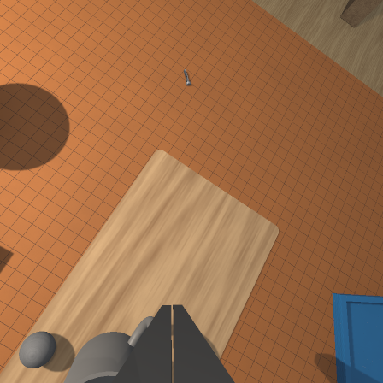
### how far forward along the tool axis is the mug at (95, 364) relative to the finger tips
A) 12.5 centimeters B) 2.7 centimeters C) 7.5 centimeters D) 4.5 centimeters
D

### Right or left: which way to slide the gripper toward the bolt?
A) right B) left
A

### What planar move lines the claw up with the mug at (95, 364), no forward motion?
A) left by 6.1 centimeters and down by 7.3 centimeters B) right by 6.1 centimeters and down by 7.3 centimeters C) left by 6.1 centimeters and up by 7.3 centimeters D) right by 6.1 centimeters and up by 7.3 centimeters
A

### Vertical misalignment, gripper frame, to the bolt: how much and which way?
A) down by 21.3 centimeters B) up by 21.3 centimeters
B

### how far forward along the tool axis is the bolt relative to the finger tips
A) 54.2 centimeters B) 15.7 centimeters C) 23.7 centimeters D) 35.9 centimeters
C

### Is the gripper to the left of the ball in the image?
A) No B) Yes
A

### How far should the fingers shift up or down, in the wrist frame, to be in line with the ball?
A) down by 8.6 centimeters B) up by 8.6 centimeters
A

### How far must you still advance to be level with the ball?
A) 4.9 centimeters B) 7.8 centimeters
B

